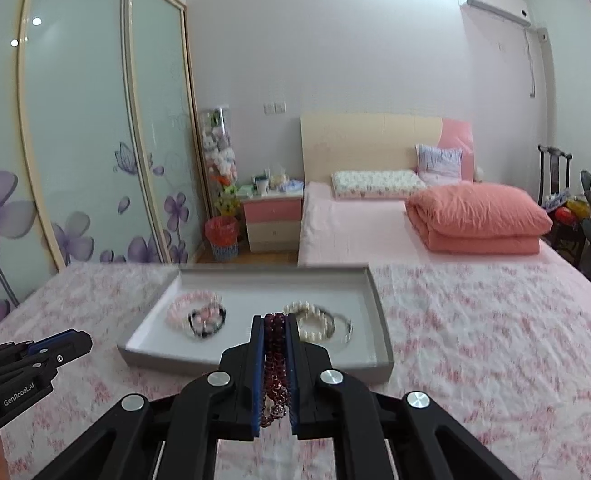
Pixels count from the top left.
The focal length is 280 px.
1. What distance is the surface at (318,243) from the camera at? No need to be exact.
1.3 m
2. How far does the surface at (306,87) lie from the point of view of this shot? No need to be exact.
2.0 m
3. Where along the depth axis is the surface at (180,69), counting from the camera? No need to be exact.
1.8 m
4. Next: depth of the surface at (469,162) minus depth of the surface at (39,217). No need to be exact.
1.3 m
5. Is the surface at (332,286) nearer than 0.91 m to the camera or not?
yes
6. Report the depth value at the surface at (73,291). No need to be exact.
0.5 m
